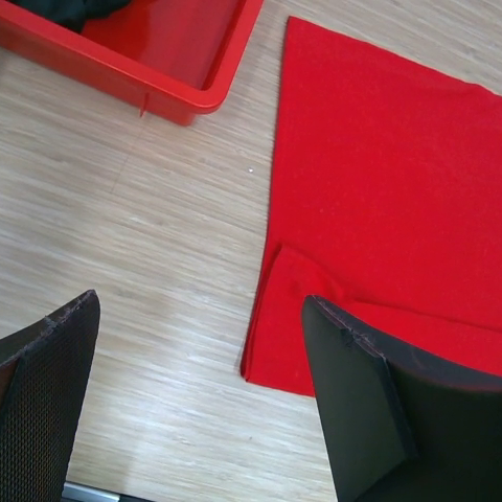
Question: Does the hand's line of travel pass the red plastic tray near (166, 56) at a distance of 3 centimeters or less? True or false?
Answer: false

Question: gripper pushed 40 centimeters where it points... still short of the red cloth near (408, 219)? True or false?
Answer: false

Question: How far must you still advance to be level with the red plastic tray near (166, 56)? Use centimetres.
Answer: 29.9 centimeters

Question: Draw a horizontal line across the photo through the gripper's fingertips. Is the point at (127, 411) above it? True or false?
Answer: false

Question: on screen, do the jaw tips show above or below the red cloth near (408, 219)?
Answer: below

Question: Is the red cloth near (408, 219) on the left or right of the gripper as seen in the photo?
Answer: right

